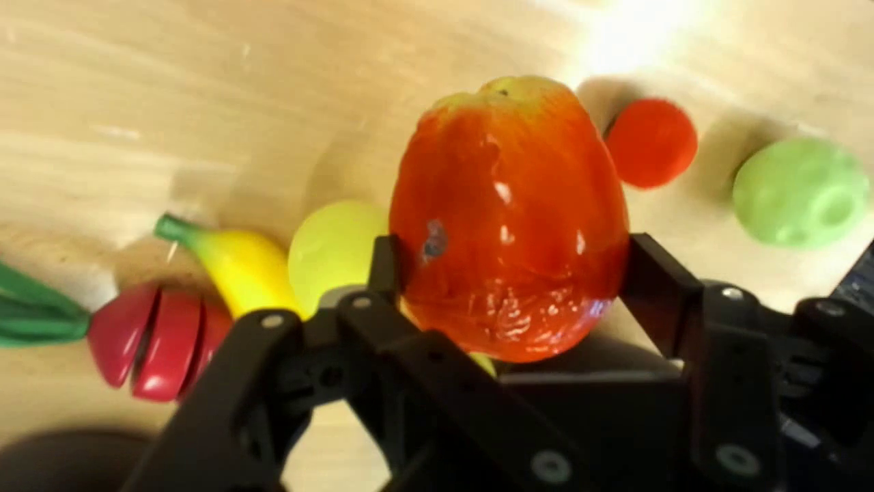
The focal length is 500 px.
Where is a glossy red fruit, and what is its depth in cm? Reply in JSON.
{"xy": [509, 225], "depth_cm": 12.6}
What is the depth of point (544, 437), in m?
0.071
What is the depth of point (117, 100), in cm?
20.3
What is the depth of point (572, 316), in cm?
13.5
